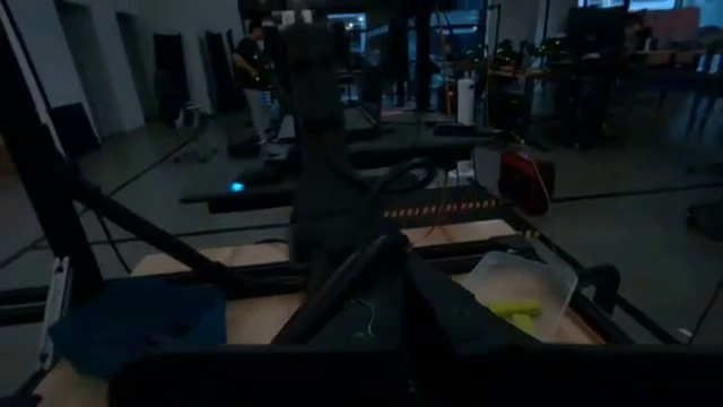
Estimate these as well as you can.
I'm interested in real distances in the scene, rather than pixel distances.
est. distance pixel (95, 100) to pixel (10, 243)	2.9m.
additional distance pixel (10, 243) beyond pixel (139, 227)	2.1m.
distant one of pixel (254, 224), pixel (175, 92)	Pixel (175, 92).
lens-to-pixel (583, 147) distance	4.2m.
